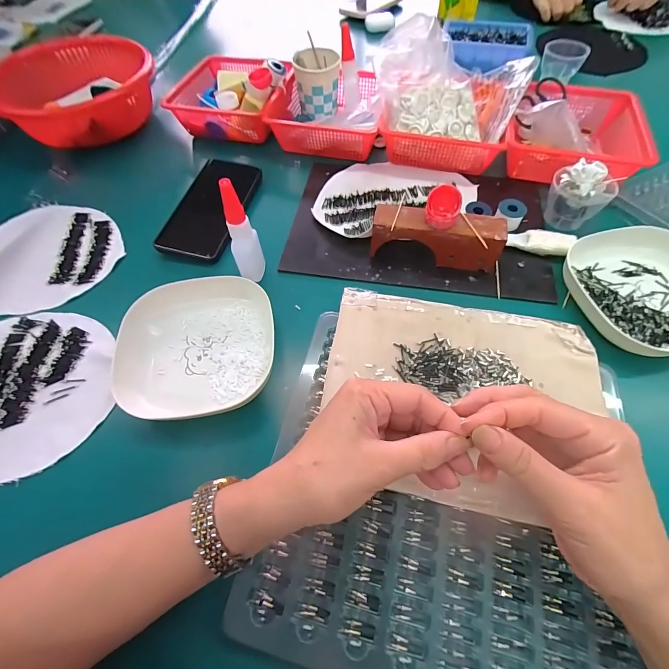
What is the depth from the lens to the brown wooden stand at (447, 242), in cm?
37.1
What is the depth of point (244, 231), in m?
0.330
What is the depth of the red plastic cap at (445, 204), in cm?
33.8
